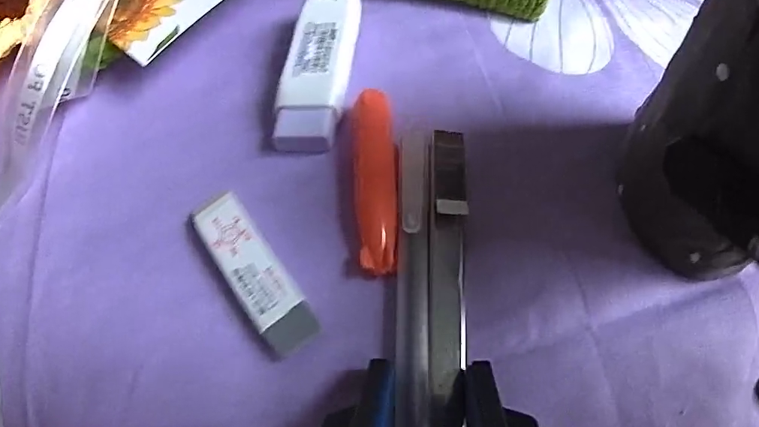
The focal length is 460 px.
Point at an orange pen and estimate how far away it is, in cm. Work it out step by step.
Position in the image: (375, 183)
Edge pixels: (351, 183), (398, 181)
Size in pixels = √((398 − 351)² + (183 − 181)²) = 47 px
True size ≈ 1.5 cm
Depth = focal length × true size ÷ size in pixels = 460 × 1.5 ÷ 47 = 14.7 cm
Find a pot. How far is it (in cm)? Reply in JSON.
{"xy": [757, 123], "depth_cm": 8.4}
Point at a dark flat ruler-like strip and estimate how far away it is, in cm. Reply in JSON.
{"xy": [449, 296], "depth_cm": 13.1}
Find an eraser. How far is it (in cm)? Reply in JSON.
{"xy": [254, 273], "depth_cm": 12.7}
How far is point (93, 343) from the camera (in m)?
0.122
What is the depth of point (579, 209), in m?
0.152
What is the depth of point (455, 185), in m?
0.142
